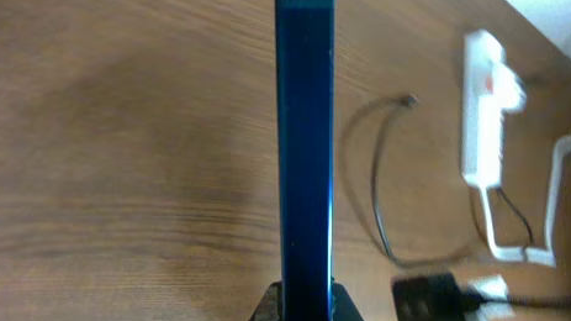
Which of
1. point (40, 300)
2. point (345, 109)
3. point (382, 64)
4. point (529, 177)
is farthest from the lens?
point (529, 177)

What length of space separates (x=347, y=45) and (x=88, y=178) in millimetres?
269

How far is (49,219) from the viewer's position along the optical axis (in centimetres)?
25.0

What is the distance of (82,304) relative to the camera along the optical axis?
25.7 centimetres

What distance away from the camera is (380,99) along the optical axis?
430 millimetres

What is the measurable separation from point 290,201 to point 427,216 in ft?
1.44

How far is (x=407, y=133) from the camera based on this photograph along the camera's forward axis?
45.5 cm

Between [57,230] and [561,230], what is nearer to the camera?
[57,230]

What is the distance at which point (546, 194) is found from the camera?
68.1 centimetres

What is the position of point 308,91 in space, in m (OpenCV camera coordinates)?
(0.004, -0.011, 0.064)

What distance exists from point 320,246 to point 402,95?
0.41 metres

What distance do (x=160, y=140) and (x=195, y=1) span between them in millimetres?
111

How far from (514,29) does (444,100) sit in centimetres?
26.3

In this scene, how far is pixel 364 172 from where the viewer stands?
410mm

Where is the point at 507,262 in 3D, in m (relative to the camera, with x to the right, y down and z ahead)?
(0.337, 0.154, 0.583)

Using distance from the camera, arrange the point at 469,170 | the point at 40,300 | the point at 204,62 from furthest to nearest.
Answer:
the point at 469,170 > the point at 204,62 > the point at 40,300

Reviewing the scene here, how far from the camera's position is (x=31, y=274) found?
0.24 meters

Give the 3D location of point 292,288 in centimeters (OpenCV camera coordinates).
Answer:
(0.1, 2.3, 7.3)

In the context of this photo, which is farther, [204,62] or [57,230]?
[204,62]

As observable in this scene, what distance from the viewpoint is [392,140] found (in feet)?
1.44

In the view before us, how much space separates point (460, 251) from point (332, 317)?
19.58 inches

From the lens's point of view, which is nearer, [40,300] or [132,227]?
[40,300]

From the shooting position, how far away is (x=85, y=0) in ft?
0.88
